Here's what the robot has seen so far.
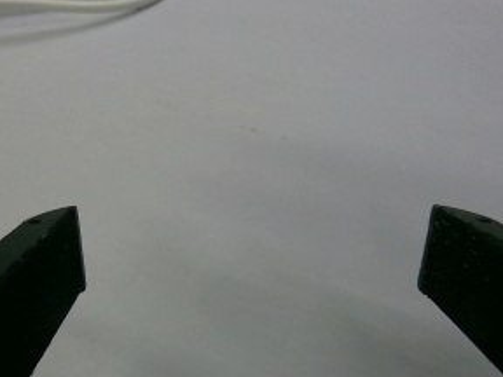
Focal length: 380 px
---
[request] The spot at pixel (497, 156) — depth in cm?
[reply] Maybe 15.8 cm.
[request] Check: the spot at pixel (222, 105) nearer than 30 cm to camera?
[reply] yes
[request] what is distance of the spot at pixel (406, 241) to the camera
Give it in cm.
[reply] 13.6 cm from the camera.
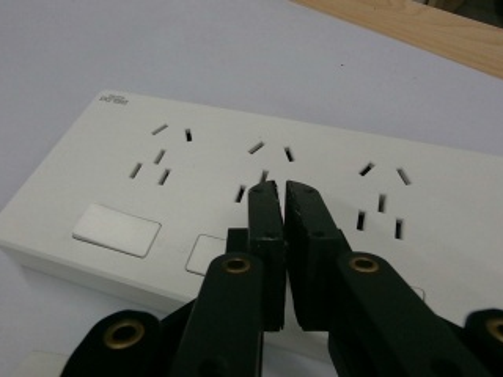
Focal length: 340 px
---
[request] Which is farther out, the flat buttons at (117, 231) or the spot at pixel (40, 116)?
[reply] The spot at pixel (40, 116) is the farther one.
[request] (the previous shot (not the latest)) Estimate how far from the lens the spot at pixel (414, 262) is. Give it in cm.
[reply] About 13.1 cm from the camera.
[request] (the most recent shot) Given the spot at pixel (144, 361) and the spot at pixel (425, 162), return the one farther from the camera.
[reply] It's the spot at pixel (425, 162).
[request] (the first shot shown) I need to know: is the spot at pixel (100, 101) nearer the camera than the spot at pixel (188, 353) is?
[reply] no
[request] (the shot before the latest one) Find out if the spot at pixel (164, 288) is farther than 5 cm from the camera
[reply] yes
